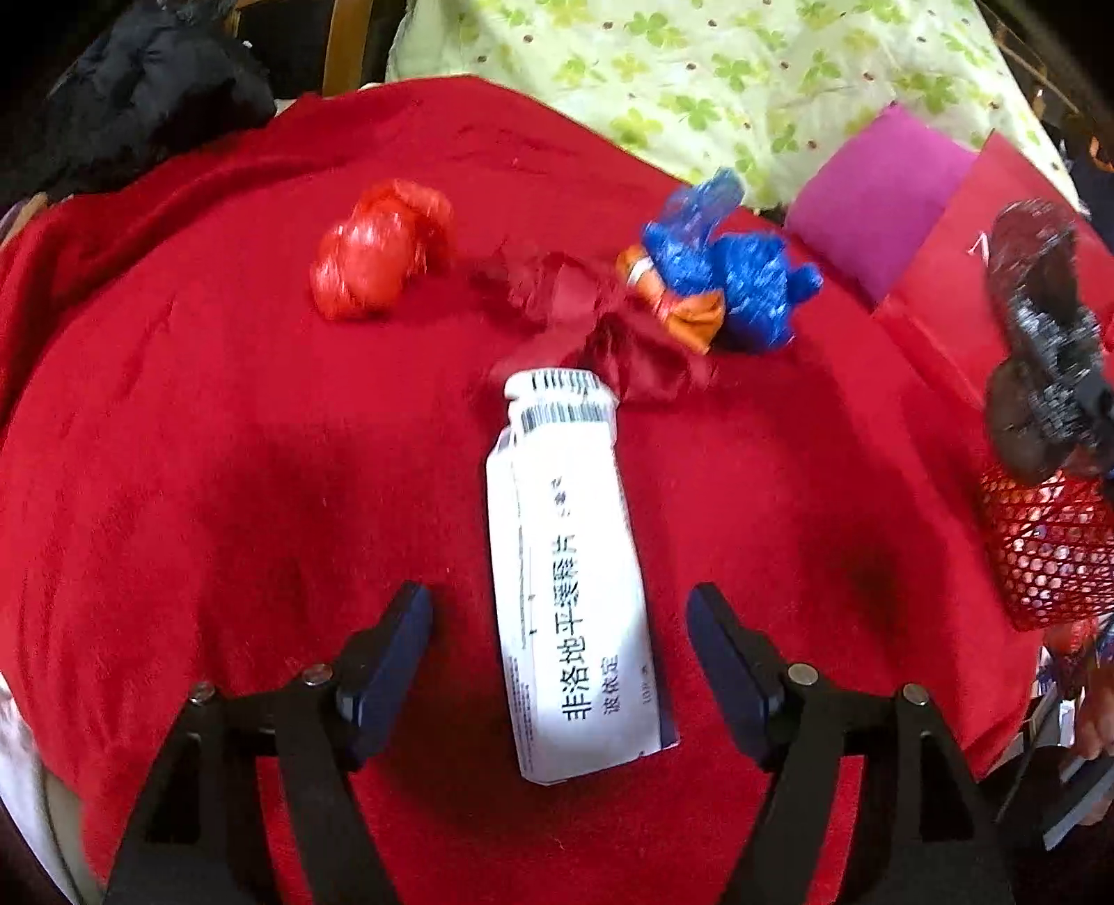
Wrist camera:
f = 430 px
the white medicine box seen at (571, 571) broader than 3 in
no

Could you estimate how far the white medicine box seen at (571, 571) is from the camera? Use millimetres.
111 mm

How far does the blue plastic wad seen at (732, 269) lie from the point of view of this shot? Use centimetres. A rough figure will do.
19 cm

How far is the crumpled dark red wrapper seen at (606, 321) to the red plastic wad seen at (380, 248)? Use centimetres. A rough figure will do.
11 cm

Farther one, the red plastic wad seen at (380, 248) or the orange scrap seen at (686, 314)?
the orange scrap

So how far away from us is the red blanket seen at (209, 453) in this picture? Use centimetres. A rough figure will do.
13 cm

